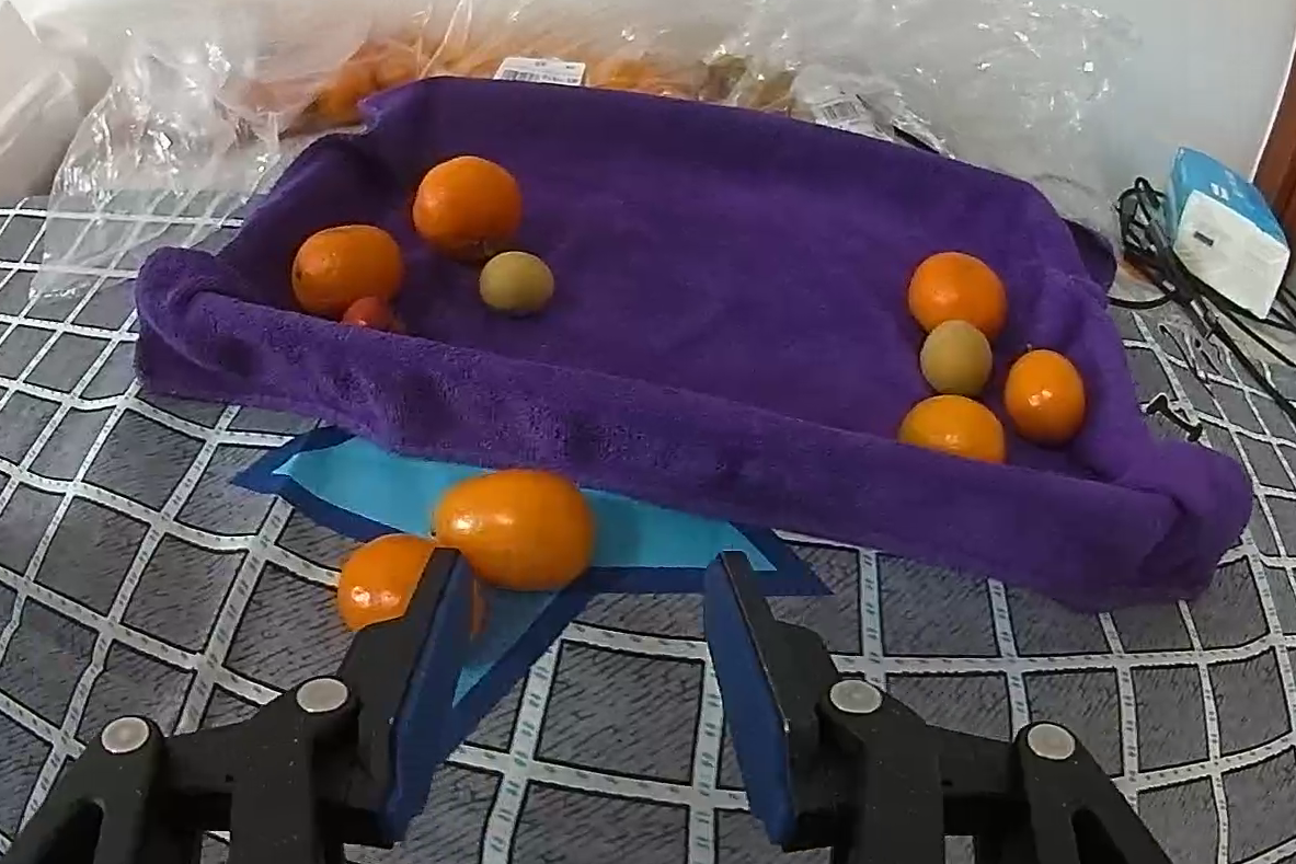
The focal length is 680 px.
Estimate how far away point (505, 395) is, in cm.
18.0
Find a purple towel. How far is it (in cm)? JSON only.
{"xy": [724, 345], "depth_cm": 23.2}
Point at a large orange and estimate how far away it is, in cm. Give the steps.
Location: (468, 202)
Opposite edges: (452, 255), (484, 158)
Size in the image = √((484 − 452)² + (255 − 158)²) = 102 px
Actual size ≈ 3.9 cm
Distance = focal length × actual size ÷ size in the image = 680 × 3.9 ÷ 102 = 26.0 cm
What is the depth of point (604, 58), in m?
0.354
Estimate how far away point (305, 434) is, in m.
0.203
